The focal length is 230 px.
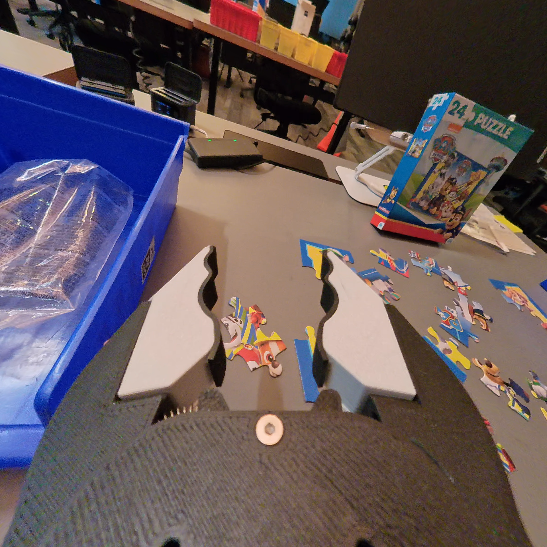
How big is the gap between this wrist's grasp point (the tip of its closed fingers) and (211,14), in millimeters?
1730

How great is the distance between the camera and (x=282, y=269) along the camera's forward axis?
11.93 inches

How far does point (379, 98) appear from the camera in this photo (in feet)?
1.238

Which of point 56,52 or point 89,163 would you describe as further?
point 56,52

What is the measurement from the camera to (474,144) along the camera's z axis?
0.372 meters

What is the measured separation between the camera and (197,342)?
7.5 centimetres

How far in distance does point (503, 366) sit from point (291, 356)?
0.308 meters

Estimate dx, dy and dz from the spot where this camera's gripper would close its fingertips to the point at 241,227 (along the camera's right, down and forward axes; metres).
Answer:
(-0.047, -0.052, 0.179)

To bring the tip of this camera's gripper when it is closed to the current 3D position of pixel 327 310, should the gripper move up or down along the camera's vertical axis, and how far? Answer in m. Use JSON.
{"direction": "down", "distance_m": 0.032}

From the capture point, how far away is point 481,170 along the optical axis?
0.399m

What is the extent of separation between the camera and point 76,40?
1.405m

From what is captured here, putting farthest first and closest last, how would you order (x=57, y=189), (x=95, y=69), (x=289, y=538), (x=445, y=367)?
(x=95, y=69), (x=57, y=189), (x=445, y=367), (x=289, y=538)

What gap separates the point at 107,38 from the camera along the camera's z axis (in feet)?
4.193

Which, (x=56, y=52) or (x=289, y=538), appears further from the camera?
(x=56, y=52)

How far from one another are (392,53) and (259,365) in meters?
0.491

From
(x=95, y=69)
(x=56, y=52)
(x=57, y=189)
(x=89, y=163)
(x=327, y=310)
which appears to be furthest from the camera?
(x=56, y=52)

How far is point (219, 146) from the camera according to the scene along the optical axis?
0.418 meters

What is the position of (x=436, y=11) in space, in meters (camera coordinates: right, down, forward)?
(0.243, -0.390, 0.342)

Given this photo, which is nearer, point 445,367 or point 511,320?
point 445,367

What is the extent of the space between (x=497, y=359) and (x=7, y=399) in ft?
1.671

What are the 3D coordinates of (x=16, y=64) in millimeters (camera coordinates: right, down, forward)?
(-428, -348, 383)

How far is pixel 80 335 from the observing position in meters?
0.094

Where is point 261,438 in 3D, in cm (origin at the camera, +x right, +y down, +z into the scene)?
(-0.2, 3.6, 4.9)

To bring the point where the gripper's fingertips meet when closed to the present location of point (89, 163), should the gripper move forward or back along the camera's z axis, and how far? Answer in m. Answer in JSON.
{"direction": "forward", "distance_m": 0.099}

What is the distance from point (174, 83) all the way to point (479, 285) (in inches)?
28.02

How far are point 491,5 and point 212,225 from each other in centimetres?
53.5

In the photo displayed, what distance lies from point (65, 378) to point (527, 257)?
91.4cm
